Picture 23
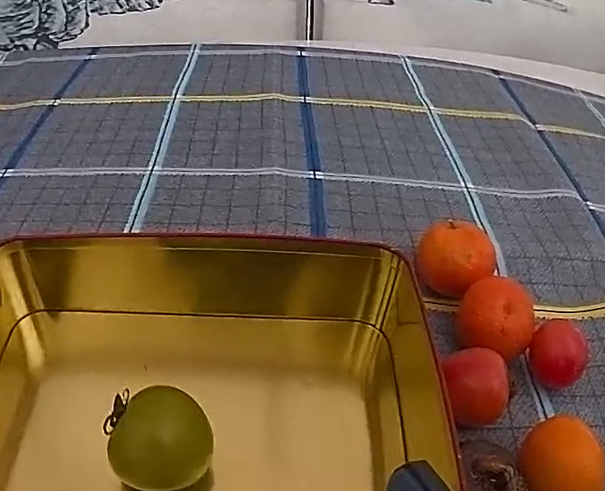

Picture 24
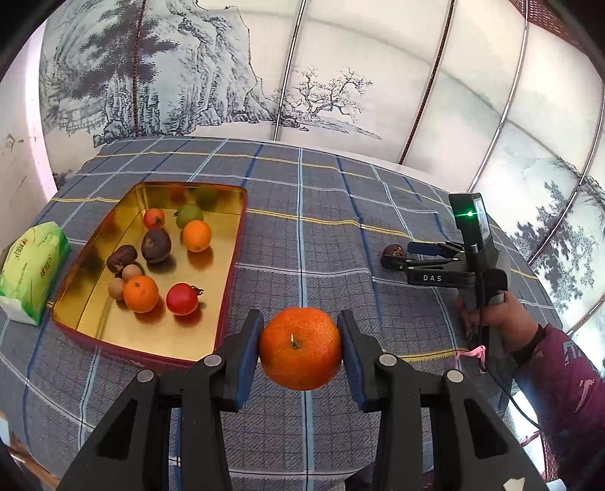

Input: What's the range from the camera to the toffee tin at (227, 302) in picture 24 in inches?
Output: ~7.0 in
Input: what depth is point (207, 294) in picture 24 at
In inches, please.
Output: ~9.0 in
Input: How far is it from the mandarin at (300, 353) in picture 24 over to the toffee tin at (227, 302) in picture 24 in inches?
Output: ~4.3 in
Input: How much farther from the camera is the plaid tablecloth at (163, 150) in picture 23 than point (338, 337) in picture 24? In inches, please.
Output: 10.3 in
